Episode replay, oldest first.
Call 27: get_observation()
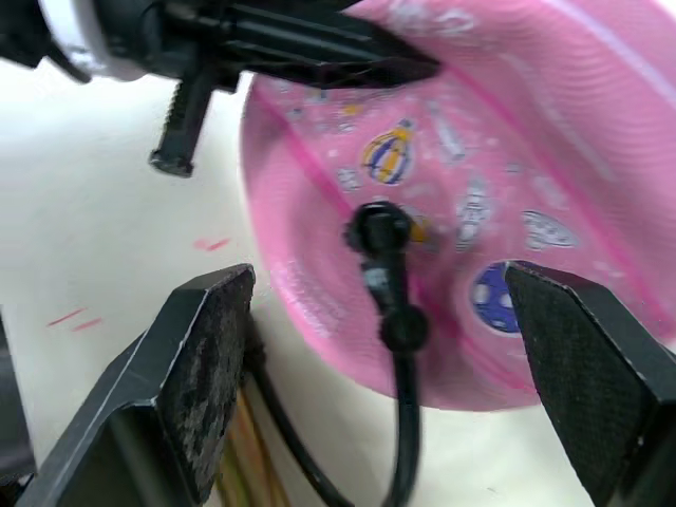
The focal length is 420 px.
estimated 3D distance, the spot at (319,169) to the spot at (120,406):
116 mm.
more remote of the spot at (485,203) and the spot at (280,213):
The spot at (280,213).
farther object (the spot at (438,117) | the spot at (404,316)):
The spot at (438,117).
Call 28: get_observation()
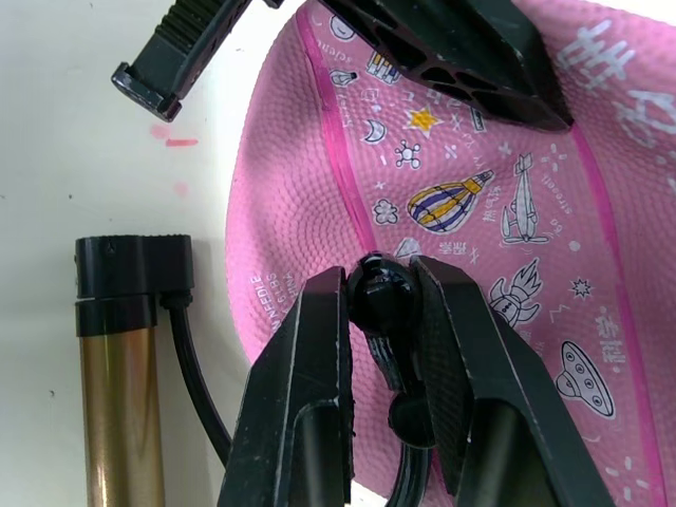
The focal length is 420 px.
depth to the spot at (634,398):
93 mm.
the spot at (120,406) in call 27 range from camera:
56 mm.
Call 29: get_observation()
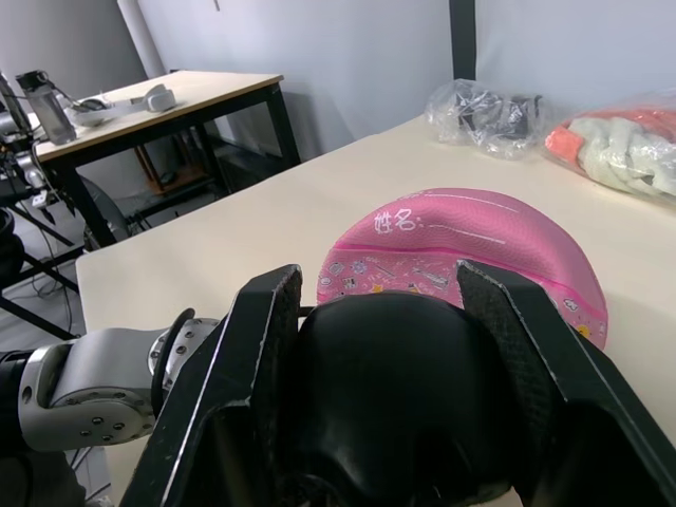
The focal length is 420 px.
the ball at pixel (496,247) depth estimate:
227 mm.
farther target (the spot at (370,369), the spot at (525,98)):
The spot at (525,98).
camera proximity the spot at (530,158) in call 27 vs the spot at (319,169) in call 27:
The spot at (530,158) in call 27.
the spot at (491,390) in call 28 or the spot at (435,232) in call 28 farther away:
The spot at (435,232) in call 28.
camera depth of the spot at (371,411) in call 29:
62 mm.
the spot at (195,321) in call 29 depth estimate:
249 mm.
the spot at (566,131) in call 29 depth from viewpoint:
544 mm.
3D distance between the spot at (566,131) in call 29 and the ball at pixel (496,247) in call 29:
414 mm.
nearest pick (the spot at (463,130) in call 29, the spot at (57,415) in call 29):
The spot at (57,415) in call 29.
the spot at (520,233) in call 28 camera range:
111 mm.
